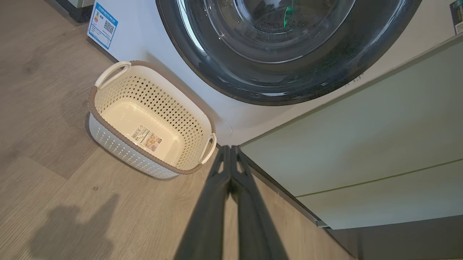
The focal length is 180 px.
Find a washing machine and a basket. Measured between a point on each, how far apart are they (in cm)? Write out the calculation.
Washing machine: at (266, 57), depth ≈ 42.2 cm
Basket: at (150, 125), depth ≈ 56.2 cm
Gap in the image plane ≈ 37.8 cm
Depth gap = 56.2 − 42.2 = 14.0 cm
Distance = √(gap in the image plane² + depth gap²) = √(37.8² + 14.0²) = 40.3 cm
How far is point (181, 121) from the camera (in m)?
0.590
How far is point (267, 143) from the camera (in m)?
0.629
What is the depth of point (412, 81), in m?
0.374
